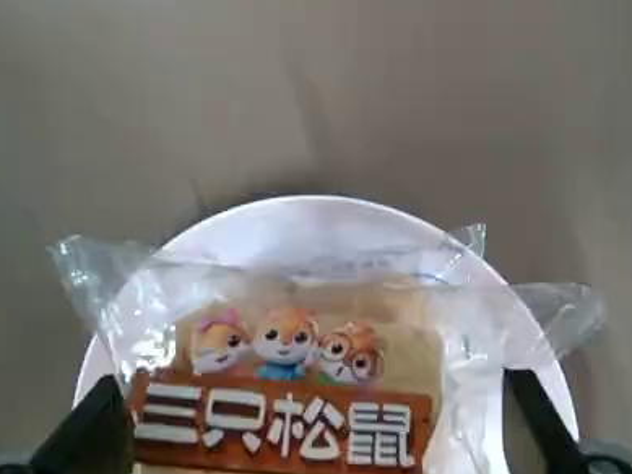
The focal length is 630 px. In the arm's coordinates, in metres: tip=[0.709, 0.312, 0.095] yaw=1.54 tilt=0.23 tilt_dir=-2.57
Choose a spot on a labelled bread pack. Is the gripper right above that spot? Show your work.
Labelled bread pack: pixel (286, 411)
Spot straight below the gripper: (324, 375)
Gap right in the picture ≈ -0.005 m
Gap up in the picture ≈ -0.003 m
Picture right, in the arm's axes = (cos(yaw), sin(yaw)) = (cos(1.54), sin(1.54)) = (0.031, 1.000)
Picture up, in the arm's axes = (-sin(yaw), cos(yaw)) = (-1.000, 0.031)
Move = gap right × picture right + gap up × picture up = -0.005 × (0.031, 1.000) + (-0.003) × (-1.000, 0.031) = (0.003, -0.005) m
Target = tip + move = (0.709, 0.312) + (0.003, -0.005) = (0.712, 0.307) m
Length of the move = √(0.003² + (-0.005)²) = 0.006 m
Lined up (within 0.02 m)? 0.006 < 0.02, so yes
